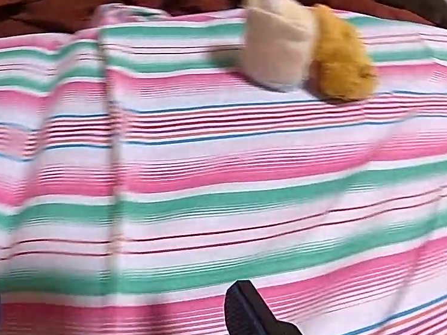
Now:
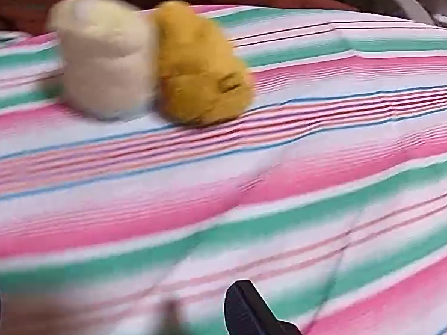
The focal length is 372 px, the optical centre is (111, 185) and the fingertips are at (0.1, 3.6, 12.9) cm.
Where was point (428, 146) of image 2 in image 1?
out of view
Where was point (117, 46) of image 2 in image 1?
[297, 33]
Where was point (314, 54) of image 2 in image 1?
[409, 58]
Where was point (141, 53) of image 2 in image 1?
[309, 41]
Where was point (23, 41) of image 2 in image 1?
[167, 17]
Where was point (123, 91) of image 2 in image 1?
[290, 68]
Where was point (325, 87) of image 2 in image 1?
[416, 84]
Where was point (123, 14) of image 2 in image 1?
[299, 8]
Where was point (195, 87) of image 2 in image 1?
[343, 72]
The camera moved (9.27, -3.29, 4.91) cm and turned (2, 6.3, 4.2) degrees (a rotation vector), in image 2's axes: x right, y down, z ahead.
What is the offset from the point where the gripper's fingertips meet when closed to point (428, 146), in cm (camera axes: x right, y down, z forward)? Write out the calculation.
In image 1: out of view, so can't triangulate
Depth: about 19.7 cm
Right of the camera: about 23.3 cm
Down from the camera: about -2.9 cm
From the fingertips = (right, down, depth) - fingertips = (23.3, -2.9, 19.7) - (0.1, 3.6, 12.9) = (23.2, -6.5, 6.8) cm
If I closed now, would that point be between the fingertips? no
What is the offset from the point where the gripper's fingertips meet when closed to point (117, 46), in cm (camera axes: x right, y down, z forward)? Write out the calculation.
In image 1: (297, 33)
Lens distortion: too large to triangulate
Depth: about 18.6 cm
Right of the camera: about 0.3 cm
Down from the camera: about -7.3 cm
From the fingertips = (right, down, depth) - fingertips = (0.3, -7.3, 18.6) - (0.1, 3.6, 12.9) = (0.2, -10.9, 5.7) cm
If I closed now, would that point be between the fingertips? no
